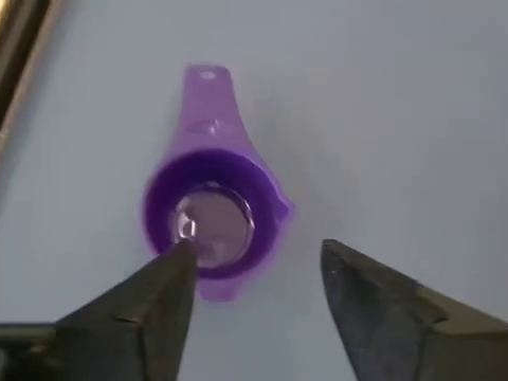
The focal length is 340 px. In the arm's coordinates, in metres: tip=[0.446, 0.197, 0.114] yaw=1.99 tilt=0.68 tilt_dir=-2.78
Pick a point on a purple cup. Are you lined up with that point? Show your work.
Purple cup: at (217, 204)
Spot straight below the gripper: (244, 272)
Error right in the picture ≈ -0.014 m
Error up in the picture ≈ 0.045 m
Picture right, in the arm's axes = (cos(yaw), sin(yaw)) = (cos(1.99), sin(1.99)) = (-0.407, 0.913)
Picture up, in the arm's axes = (-sin(yaw), cos(yaw)) = (-0.913, -0.407)
Move = error right * picture right + error up * picture up = -0.014 * (-0.407, 0.913) + 0.045 * (-0.913, -0.407) = (-0.035, -0.031) m
New position = tip + move = (0.446, 0.197) + (-0.035, -0.031) = (0.411, 0.166) m
Distance to move = sqrt((-0.035)^2 + (-0.031)^2) = 0.047 m
Lined up (within 0.02 m)? 0.047 >= 0.02, so no
